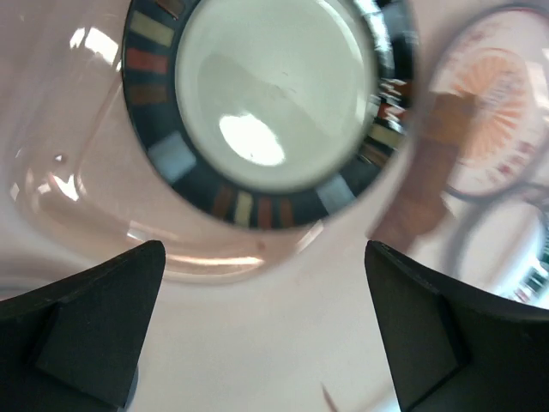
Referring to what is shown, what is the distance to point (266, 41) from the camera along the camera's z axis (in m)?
0.24

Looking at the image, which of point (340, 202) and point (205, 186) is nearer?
point (205, 186)

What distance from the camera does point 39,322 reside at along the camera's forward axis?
72mm

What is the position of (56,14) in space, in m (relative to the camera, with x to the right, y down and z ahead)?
(-0.158, -0.141, 0.238)

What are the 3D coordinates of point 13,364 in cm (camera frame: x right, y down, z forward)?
(-5.2, 3.0, 6.5)

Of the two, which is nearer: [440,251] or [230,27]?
[230,27]

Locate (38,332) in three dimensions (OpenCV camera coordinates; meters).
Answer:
(-0.052, 0.026, 0.071)

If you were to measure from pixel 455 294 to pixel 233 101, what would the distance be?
201 mm

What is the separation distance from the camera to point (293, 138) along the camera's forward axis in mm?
264

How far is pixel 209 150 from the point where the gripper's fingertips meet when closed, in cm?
12.5

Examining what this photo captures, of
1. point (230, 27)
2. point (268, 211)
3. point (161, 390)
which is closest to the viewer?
point (230, 27)

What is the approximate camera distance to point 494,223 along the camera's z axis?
449 mm

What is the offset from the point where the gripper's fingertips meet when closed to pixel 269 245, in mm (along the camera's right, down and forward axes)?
(-2, 20, 196)

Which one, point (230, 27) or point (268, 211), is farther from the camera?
point (268, 211)

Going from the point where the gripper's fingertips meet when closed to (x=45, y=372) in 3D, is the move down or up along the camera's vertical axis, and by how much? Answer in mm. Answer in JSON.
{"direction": "down", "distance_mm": 20}

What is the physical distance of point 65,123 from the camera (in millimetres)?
258

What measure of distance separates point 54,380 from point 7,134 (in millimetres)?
240

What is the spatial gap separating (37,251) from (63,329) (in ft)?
0.80

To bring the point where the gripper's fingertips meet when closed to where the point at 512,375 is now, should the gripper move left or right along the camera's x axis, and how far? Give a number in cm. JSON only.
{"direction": "right", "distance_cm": 4.9}

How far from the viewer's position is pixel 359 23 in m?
0.26

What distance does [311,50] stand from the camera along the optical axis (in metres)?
0.25

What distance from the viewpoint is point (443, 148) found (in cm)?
38.6

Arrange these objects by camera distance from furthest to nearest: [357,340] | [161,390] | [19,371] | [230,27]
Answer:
[357,340] → [161,390] → [230,27] → [19,371]

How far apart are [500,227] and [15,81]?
1.815 ft

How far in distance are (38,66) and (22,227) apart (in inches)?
4.93

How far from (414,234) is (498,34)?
23.8 centimetres

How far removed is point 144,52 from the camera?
224 mm
